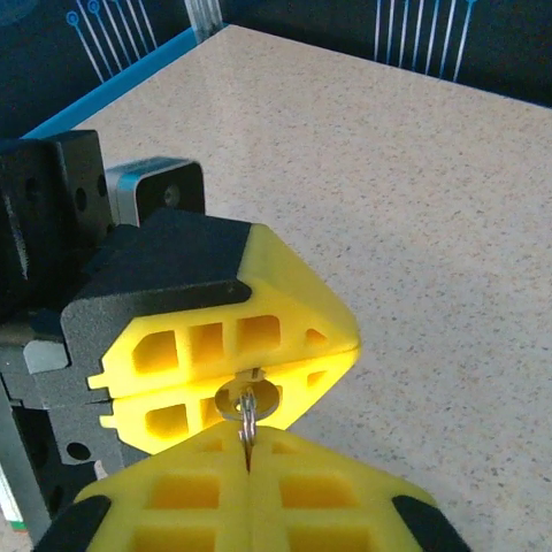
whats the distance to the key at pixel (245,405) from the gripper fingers 0.9 cm
